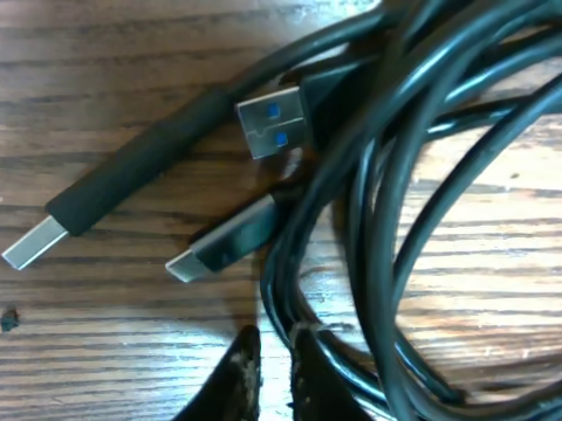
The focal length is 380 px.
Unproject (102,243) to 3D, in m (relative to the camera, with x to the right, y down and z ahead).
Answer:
(-0.040, 0.007, 0.084)

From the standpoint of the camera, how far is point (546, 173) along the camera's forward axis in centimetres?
9.2

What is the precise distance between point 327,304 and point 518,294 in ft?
0.178

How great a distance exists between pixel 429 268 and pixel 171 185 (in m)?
0.067

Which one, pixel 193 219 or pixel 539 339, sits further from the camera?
pixel 539 339

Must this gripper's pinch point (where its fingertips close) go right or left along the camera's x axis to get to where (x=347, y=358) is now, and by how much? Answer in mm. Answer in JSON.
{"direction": "right", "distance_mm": 19}

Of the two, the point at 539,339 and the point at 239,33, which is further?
the point at 539,339

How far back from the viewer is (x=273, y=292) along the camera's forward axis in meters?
0.091

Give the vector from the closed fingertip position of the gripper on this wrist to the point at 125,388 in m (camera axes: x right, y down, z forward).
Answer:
(-0.040, 0.013, 0.004)

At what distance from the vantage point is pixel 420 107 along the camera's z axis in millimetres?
73

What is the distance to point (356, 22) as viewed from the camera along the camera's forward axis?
74 mm

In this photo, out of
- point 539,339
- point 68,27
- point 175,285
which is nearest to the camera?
point 68,27

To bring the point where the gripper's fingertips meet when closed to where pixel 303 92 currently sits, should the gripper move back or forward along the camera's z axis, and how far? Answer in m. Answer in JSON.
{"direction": "back", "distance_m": 0.020}

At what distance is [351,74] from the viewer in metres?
0.076

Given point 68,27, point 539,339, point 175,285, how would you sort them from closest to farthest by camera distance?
point 68,27, point 175,285, point 539,339

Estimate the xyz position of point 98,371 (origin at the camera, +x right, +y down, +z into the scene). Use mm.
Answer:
(-47, 41, 96)

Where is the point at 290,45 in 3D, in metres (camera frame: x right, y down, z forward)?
(0.002, -0.032, 0.074)

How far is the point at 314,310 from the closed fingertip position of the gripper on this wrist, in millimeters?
13

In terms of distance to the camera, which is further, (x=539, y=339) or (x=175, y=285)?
(x=539, y=339)

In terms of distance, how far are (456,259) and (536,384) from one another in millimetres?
59

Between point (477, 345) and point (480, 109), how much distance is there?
0.224ft

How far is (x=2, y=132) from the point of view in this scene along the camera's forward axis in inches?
2.90

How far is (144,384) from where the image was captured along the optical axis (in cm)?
10.0

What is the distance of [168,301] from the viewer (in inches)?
3.61

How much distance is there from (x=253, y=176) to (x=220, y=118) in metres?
0.014

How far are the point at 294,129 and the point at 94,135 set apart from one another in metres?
0.040

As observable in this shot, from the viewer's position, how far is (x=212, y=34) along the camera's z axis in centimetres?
7.2
